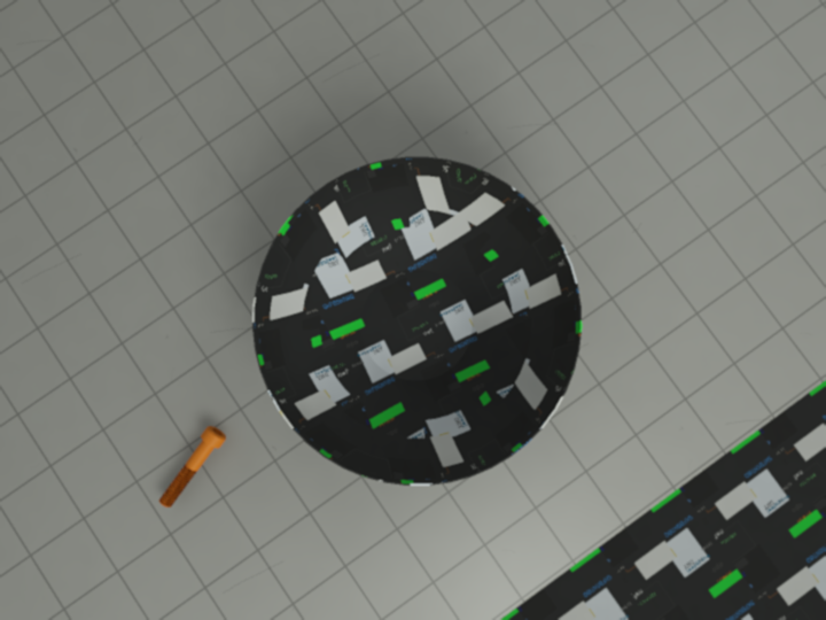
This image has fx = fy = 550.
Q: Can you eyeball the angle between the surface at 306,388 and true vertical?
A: 34 degrees
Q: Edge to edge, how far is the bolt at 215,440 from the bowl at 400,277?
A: 9.5 cm
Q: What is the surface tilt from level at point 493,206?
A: 62 degrees
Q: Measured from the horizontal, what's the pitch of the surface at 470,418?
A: 48 degrees
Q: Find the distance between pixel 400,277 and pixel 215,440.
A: 20.4 cm
